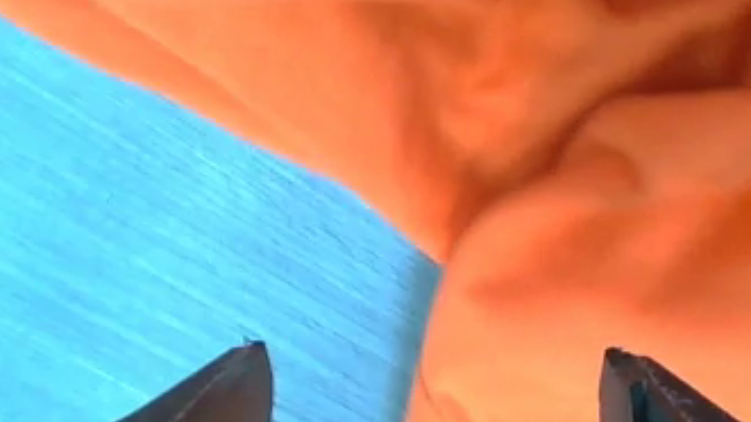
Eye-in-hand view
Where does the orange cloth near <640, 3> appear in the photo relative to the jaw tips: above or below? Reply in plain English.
The orange cloth near <640, 3> appears above the jaw tips in the photo.
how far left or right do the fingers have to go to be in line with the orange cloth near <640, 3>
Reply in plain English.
The TCP must translate sideways to align with the orange cloth near <640, 3>, by 4.0 cm right.
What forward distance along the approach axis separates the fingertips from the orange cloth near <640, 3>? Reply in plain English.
Along the gripper's pointing direction, the orange cloth near <640, 3> lies ahead of the fingertips by 7.4 cm.
